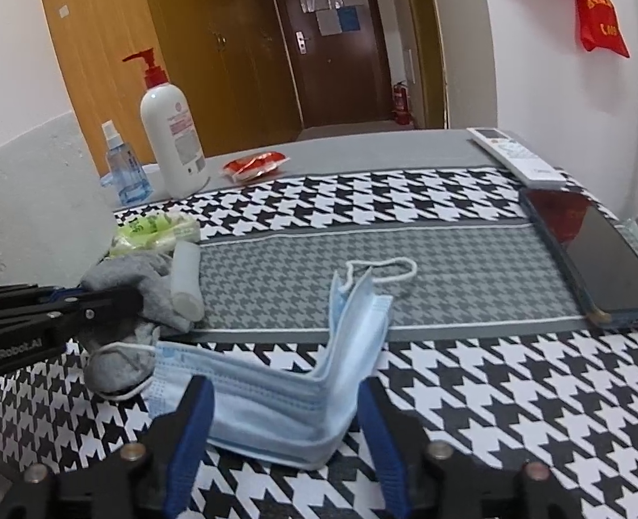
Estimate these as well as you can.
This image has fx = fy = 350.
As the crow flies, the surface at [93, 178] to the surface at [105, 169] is 5 feet.
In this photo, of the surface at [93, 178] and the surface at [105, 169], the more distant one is the surface at [105, 169].
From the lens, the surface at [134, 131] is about 5 feet away.
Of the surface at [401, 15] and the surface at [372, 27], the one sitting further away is the surface at [372, 27].
